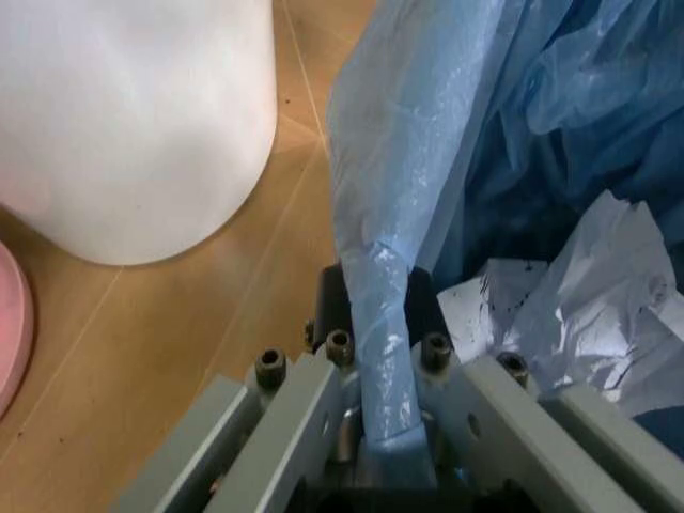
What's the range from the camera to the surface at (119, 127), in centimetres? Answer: approximately 24.8 cm
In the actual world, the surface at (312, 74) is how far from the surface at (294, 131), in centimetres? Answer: approximately 8.2 cm
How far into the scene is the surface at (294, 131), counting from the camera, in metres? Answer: approximately 0.470 m
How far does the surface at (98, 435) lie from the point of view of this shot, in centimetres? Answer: approximately 34.5 cm
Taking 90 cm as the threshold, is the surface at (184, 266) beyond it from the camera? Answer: no
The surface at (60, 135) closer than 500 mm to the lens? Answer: yes
